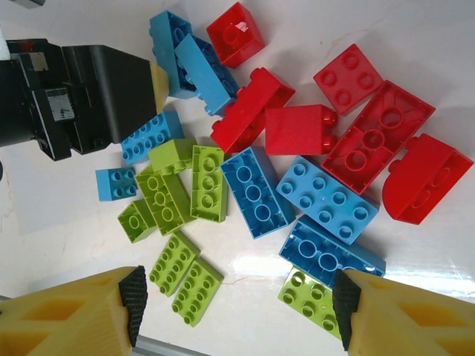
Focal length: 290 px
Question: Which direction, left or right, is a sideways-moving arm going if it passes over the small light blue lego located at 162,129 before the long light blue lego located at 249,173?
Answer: right

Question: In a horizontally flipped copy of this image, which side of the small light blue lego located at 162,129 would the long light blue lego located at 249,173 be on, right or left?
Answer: left

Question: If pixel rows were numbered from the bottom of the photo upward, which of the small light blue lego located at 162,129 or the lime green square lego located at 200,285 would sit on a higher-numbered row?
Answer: the small light blue lego

